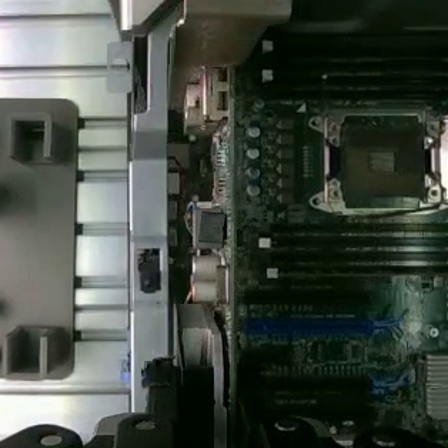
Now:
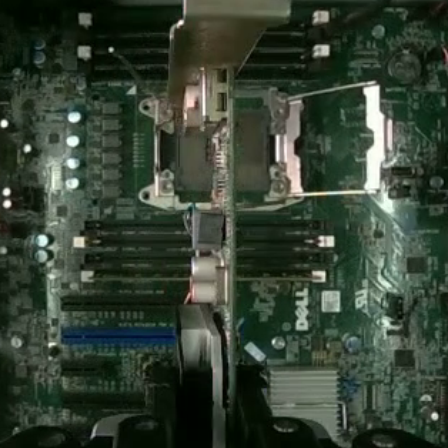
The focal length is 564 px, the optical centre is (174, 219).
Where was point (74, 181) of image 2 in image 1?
[256, 189]
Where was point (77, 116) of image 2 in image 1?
[257, 131]
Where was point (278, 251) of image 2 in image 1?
[432, 251]
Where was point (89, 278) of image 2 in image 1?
[274, 275]
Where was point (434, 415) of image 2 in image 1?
out of view
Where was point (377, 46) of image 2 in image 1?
out of view
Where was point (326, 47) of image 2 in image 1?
out of view
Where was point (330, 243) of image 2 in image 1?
out of view
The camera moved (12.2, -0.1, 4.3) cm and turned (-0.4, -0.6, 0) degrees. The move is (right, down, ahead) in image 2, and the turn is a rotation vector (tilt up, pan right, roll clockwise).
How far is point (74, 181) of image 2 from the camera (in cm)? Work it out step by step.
In image 1: (256, 189)
Lens distortion: small
With the camera's turn undone = (256, 189) rotated by (0.4, 0.6, 0) degrees = (262, 185)
Disparity in x = 262 - 74 = 188 px
Pixels from centre = 262 - 174 = 88 px
Depth = (focal length * move right - pixels from centre * move ahead) / disparity = (564 * 12.2 - 88 * 4.3) / 188 = (6880.8 - 378.4) / 188 = 6502.4 / 188 = 34.6 cm
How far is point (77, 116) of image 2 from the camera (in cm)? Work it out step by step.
In image 1: (257, 131)
Lens distortion: small
With the camera's turn undone = (257, 131) rotated by (0.4, 0.6, 0) degrees = (263, 127)
Disparity in x = 263 - 77 = 186 px
Pixels from centre = 263 - 174 = 89 px
Depth = (focal length * move right - pixels from centre * move ahead) / disparity = (564 * 12.2 - 89 * 4.3) / 186 = (6880.8 - 382.7) / 186 = 6498.1 / 186 = 34.9 cm
